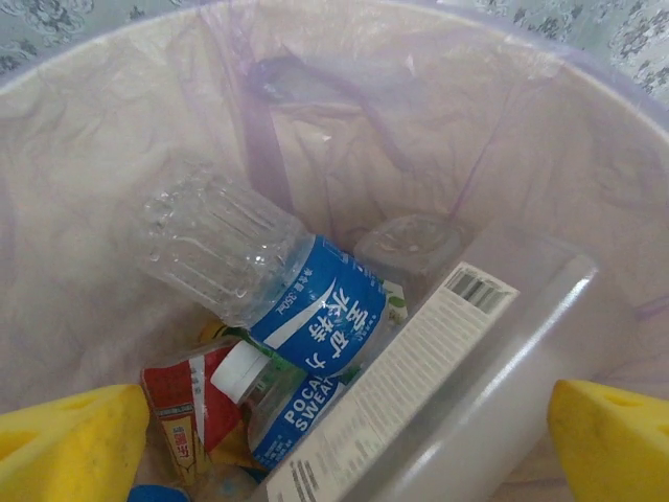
Is the point at (x=109, y=197) or is the point at (x=621, y=253) the farther one from the camera?
The point at (x=109, y=197)
Is the point at (x=636, y=267) or the point at (x=236, y=375) the nearer one?
The point at (x=636, y=267)
Depth reading at the point at (x=155, y=460)?
~23.8 centimeters
Taking depth into account, what's the distance between the point at (x=636, y=267) and the point at (x=236, y=375)?
~19.9 centimeters
Please determine how far apart the point at (x=109, y=197) and the point at (x=59, y=275) are.
~4.1 centimeters
